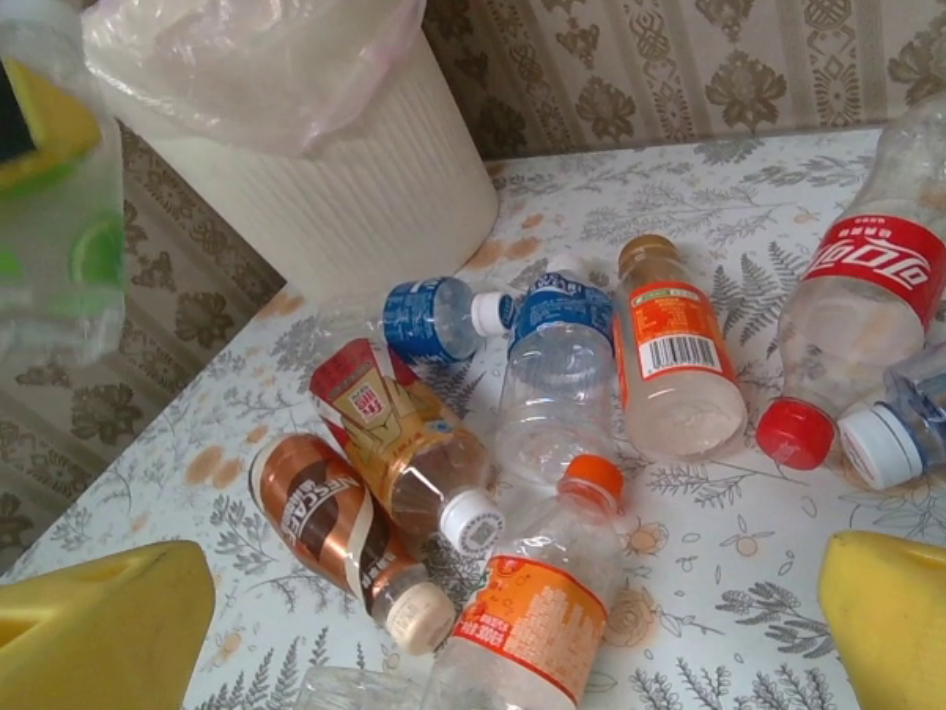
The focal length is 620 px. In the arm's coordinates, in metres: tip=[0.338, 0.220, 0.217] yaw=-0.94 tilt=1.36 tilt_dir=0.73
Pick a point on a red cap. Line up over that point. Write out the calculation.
Red cap: at (795, 433)
Spot straight below the gripper: below the picture
Offset right in the picture: about 0.063 m
Offset up in the picture: about 0.125 m
Picture right, in the arm's axes = (cos(yaw), sin(yaw)) = (cos(-0.94), sin(-0.94)) = (0.590, -0.808)
Picture up, in the arm's axes = (-sin(yaw), cos(yaw)) = (0.808, 0.590)
Move = offset right * picture right + offset up * picture up = 0.063 * (0.590, -0.808) + 0.125 * (0.808, 0.590) = (0.138, 0.023) m
Goal = tip + move = (0.338, 0.220) + (0.138, 0.023) = (0.476, 0.243) m
Distance to move = sqrt(0.138^2 + 0.023^2) = 0.140 m
Lined up already (within 0.02 m)? 0.140 >= 0.02, so no
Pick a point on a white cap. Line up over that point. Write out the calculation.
White cap: at (879, 446)
Spot straight below the gripper: below the picture
Offset right in the picture: about 0.089 m
Offset up in the picture: about 0.111 m
Picture right, in the arm's axes = (cos(yaw), sin(yaw)) = (cos(-0.94), sin(-0.94)) = (0.590, -0.808)
Picture up, in the arm's axes = (-sin(yaw), cos(yaw)) = (0.808, 0.590)
Move = offset right * picture right + offset up * picture up = 0.089 * (0.590, -0.808) + 0.111 * (0.808, 0.590) = (0.142, -0.006) m
Goal = tip + move = (0.338, 0.220) + (0.142, -0.006) = (0.480, 0.214) m
Distance to move = sqrt(0.142^2 + (-0.006)^2) = 0.142 m
Lined up already (within 0.02 m)? 0.142 >= 0.02, so no
